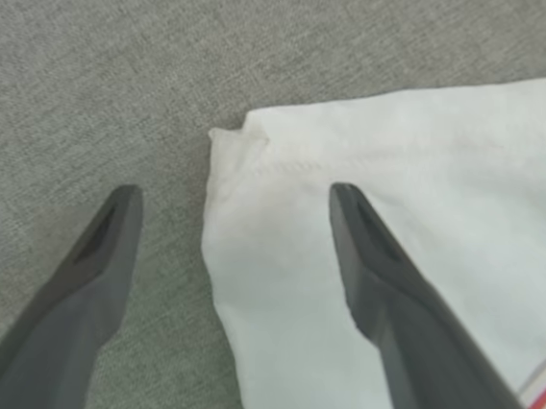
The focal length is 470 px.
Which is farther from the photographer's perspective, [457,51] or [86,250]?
[457,51]

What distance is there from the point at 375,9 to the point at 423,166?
0.05 meters

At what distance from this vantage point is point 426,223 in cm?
13.4

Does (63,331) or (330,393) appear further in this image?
(330,393)

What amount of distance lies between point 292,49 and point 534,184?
7.5 centimetres

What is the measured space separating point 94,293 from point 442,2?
4.73 inches

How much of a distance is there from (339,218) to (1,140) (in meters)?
0.10

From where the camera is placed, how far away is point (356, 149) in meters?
0.13

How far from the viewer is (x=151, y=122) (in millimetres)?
128

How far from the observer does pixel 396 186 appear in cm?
13.3

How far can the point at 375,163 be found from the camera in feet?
0.43

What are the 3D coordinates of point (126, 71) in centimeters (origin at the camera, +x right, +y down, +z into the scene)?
(-4.1, -3.8, 12.7)

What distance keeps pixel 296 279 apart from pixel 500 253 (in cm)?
5.6

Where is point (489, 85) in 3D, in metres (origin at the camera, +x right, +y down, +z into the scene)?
(0.060, -0.033, 0.134)

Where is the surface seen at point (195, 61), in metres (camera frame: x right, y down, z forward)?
(-0.022, -0.041, 0.128)

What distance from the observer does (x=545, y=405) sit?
0.466ft

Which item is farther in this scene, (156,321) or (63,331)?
(156,321)

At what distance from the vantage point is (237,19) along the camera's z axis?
0.422 feet

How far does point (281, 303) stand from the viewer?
13.2cm

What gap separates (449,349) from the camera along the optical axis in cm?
7.1

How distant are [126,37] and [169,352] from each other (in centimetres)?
9.0
